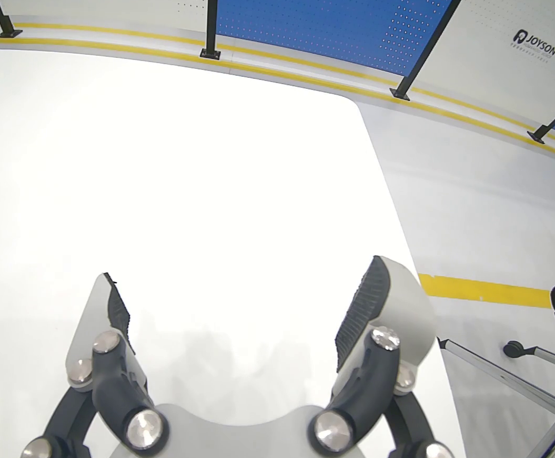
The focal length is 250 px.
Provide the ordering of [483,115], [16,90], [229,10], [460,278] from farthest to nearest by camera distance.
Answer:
[483,115] > [229,10] > [460,278] > [16,90]

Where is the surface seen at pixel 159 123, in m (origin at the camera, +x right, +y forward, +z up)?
(-0.150, 0.311, 0.132)

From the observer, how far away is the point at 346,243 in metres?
0.262

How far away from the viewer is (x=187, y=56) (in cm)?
164.6

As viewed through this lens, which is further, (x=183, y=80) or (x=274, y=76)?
(x=274, y=76)

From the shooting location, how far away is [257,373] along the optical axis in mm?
172

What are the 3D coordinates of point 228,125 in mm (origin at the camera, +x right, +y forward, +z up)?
(-67, 337, 134)

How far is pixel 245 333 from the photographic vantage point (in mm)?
186

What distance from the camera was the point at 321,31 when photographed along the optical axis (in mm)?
1783

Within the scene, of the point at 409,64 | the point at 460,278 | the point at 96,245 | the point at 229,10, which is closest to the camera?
the point at 96,245

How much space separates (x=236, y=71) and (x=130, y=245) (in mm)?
1901

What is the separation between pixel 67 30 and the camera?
146.7 cm

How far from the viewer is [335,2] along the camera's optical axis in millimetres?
1657

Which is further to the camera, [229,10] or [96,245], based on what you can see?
[229,10]

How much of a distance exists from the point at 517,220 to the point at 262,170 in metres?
1.942

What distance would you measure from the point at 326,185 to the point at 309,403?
0.724 ft

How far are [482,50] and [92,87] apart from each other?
2584 millimetres

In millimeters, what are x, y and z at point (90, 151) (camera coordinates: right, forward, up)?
(-206, 258, 85)

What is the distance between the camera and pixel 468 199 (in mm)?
1593

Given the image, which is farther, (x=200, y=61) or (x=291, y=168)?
(x=200, y=61)

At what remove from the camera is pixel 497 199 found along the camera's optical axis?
1.673m

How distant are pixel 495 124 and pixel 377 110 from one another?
108.7cm

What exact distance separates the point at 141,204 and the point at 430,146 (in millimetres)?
2026
